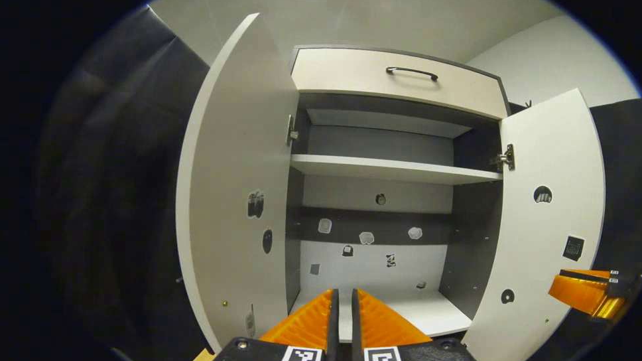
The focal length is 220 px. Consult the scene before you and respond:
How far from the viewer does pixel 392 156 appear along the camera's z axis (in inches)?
24.33

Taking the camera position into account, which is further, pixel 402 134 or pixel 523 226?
pixel 402 134

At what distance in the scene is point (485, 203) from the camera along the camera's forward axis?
39.1 cm

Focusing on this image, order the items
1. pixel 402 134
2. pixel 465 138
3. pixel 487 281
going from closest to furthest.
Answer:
pixel 487 281 < pixel 465 138 < pixel 402 134

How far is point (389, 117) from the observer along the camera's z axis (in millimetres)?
509

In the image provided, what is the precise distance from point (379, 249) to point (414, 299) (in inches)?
8.91

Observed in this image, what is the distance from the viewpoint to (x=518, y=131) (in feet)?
0.873

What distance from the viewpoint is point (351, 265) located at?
2.024 feet

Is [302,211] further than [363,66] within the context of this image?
Yes

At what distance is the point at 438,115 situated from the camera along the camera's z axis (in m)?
0.404

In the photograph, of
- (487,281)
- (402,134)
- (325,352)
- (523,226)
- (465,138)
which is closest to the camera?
(325,352)

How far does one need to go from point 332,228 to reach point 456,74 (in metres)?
0.599

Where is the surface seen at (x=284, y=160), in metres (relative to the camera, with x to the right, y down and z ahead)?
(-0.064, -0.040, 0.366)

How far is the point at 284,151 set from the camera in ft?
1.183

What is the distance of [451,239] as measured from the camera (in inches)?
21.99

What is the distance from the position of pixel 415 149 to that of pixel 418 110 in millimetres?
227

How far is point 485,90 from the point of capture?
336 millimetres

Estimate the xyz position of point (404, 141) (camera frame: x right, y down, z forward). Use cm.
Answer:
(25.6, -14.2, 61.7)

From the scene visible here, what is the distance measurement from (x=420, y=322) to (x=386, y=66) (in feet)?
2.337

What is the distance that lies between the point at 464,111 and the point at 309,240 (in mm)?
597

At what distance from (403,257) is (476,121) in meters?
0.499

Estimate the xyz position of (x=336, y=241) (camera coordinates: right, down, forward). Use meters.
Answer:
(0.046, 0.218, 0.636)

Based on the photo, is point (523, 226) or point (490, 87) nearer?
point (523, 226)
